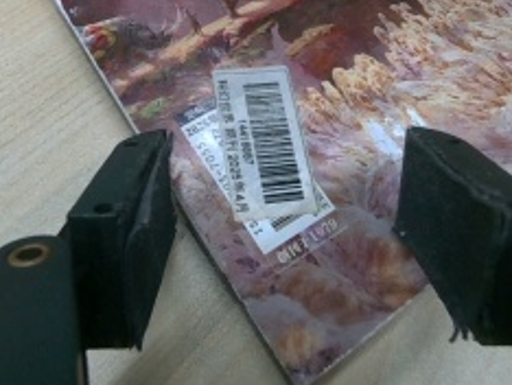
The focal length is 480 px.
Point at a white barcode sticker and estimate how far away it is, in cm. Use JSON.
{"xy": [261, 130], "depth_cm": 11.6}
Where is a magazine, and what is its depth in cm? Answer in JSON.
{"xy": [462, 3], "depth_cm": 14.3}
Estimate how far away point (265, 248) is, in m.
0.10
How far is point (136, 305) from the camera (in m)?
0.07
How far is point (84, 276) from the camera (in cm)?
6.5
